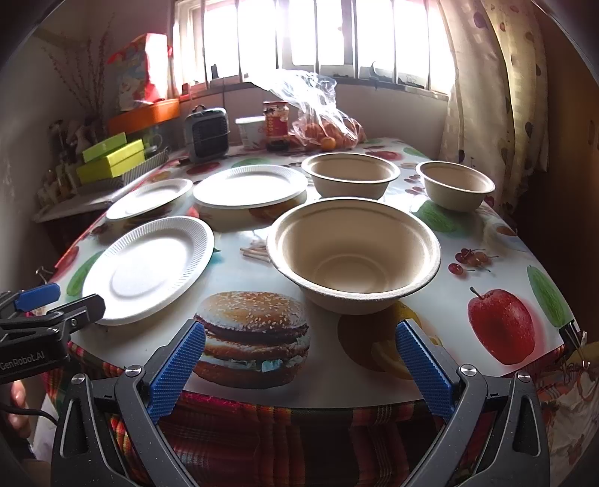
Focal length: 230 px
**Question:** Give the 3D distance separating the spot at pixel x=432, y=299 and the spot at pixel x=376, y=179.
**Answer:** 20.4 cm

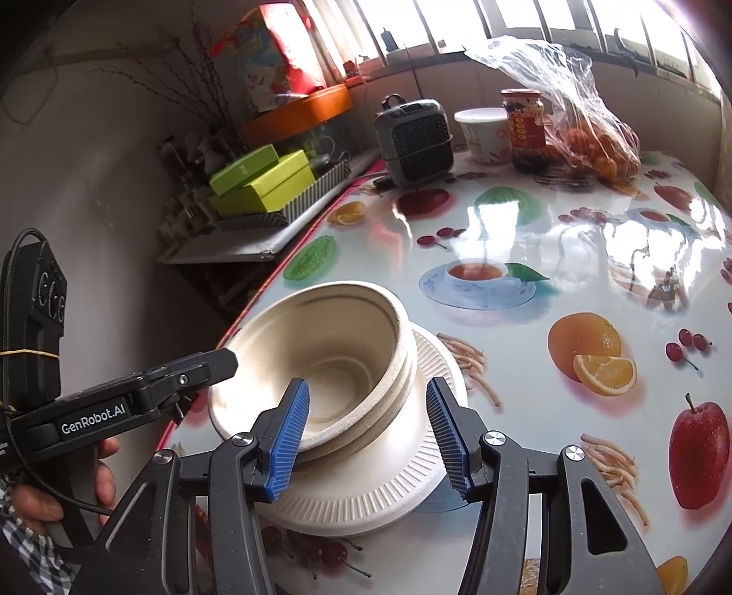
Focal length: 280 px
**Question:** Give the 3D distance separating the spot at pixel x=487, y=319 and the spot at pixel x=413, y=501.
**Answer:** 15.0 cm

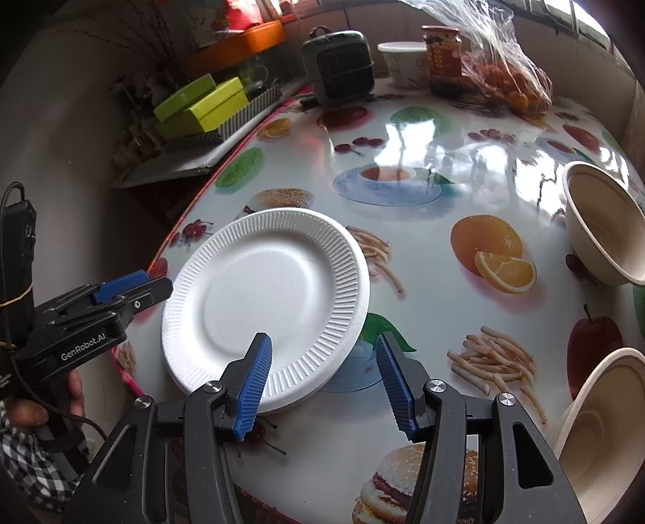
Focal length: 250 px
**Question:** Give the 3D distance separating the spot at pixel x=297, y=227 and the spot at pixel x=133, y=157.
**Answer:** 92.3 cm

